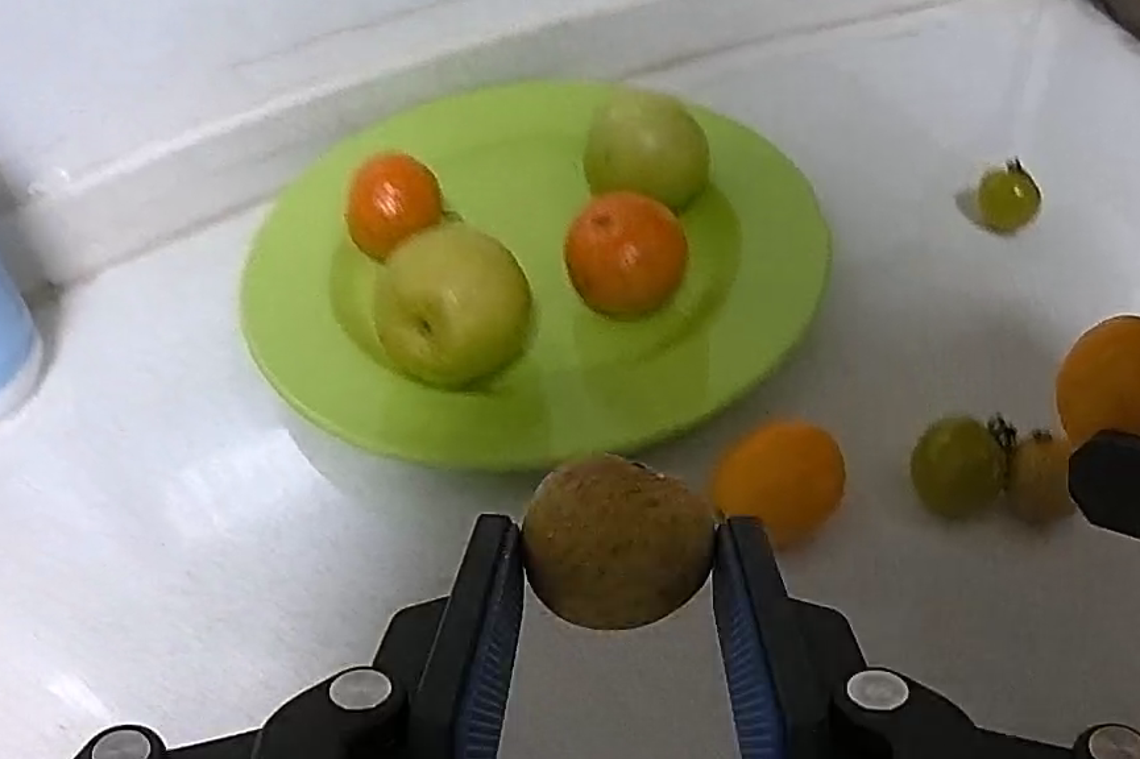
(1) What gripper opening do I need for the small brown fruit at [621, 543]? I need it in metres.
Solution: 0.028 metres.
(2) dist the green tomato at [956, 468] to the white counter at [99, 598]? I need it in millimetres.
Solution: 259 millimetres.
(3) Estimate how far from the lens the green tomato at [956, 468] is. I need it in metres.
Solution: 0.210 metres.
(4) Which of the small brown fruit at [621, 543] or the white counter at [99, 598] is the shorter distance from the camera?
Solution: The small brown fruit.
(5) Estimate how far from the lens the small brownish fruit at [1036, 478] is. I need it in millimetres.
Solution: 207 millimetres.
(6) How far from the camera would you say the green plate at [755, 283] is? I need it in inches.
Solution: 10.9 inches.
